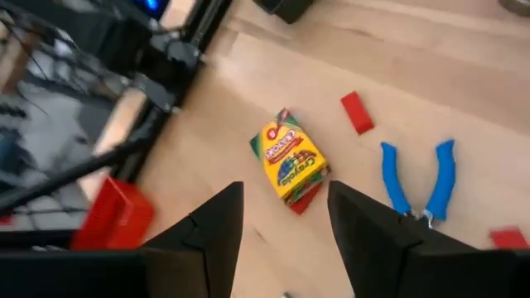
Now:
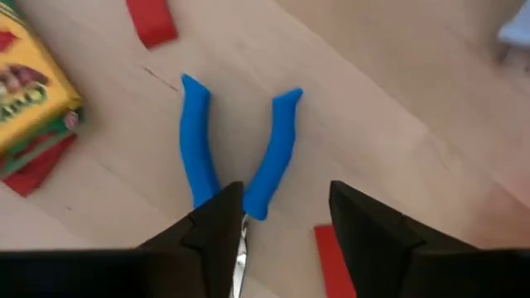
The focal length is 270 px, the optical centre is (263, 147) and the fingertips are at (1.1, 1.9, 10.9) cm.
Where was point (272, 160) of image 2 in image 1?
[443, 180]
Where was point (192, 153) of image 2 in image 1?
[390, 182]
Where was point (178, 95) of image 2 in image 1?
[377, 154]
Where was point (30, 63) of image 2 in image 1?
[308, 148]
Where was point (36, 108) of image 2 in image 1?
[310, 167]
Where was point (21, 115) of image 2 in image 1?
[303, 171]
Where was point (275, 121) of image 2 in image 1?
[440, 158]
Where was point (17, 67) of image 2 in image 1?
[302, 151]
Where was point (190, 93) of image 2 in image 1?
[386, 150]
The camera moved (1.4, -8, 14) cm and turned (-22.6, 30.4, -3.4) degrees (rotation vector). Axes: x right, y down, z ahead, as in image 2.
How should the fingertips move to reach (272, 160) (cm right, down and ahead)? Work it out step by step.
Match in image 1: (443, 180)
Lens distortion: small
With the camera's turn undone = (443, 180) rotated by (22.6, -30.4, 3.4) degrees = (280, 78)
Parallax in y = 78 − 160 = -82 px
Pixels from centre = 78 − 147 = -69 px
Depth = (focal length × move down − pixels from centre × move ahead) / parallax = (270 × (-8) − (-69) × 14) / (-82) = (-2160 − (-966)) / (-82) = -1194 / (-82) = 14.6 cm
Right of the camera = (x − centre x) × depth / focal length = (272 − 263) × 14.6 / 270 = 0.5 cm
Down from the camera = (y − centre y) × depth / focal length = (160 − 147) × 14.6 / 270 = 0.7 cm
From the fingertips = (right, down, depth) − fingertips = (0.5, 0.7, 14.6) − (1.1, 1.9, 10.9) = (-0.6, -1.2, 3.7) cm
If I closed now, would that point be between the fingertips? no
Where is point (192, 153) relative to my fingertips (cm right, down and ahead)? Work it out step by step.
Match in image 1: (390, 182)
Lens distortion: small
With the camera's turn undone = (390, 182) rotated by (22.6, -30.4, 3.4) degrees = (239, 76)
Parallax in y = 76 − 153 = -77 px
Pixels from centre = 76 − 147 = -71 px
Depth = (focal length × move down − pixels from centre × move ahead) / parallax = (270 × (-8) − (-71) × 14) / (-77) = (-2160 − (-994)) / (-77) = -1166 / (-77) = 15.1 cm
Right of the camera = (x − centre x) × depth / focal length = (192 − 263) × 15.1 / 270 = -4.0 cm
Down from the camera = (y − centre y) × depth / focal length = (153 − 147) × 15.1 / 270 = 0.3 cm
From the fingertips = (right, down, depth) − fingertips = (-4.0, 0.3, 15.1) − (1.1, 1.9, 10.9) = (-5.1, -1.6, 4.2) cm
If I closed now, would that point be between the fingertips? no
